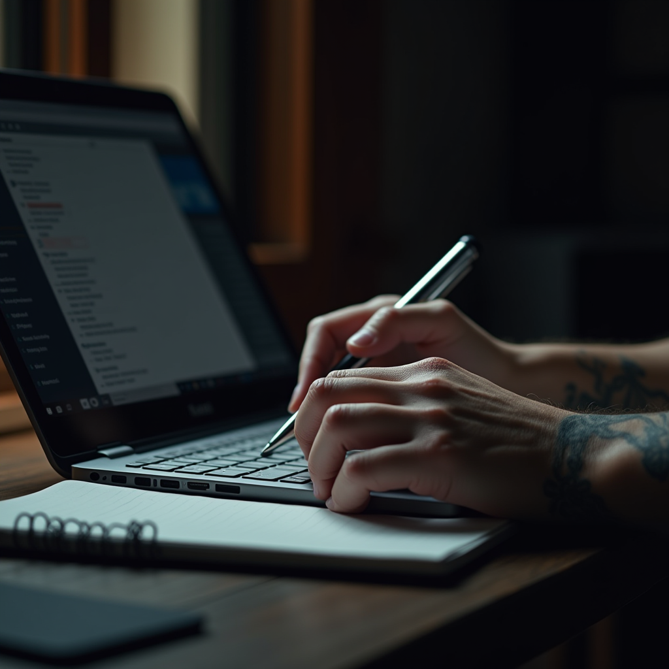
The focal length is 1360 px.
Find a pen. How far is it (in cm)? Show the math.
Location: (417, 293)
Endpoints: (260, 453), (475, 241)
Span in the image = sqrt((475 - 260)**2 + (453 - 241)**2) = 302 px
Physical span ~ 14.5 cm
Depth = focal length * physical span / span in the image = 1360 * 14.5 / 302 = 65.3 cm
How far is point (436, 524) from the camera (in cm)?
46.2
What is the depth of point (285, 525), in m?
0.460
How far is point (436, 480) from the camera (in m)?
0.465
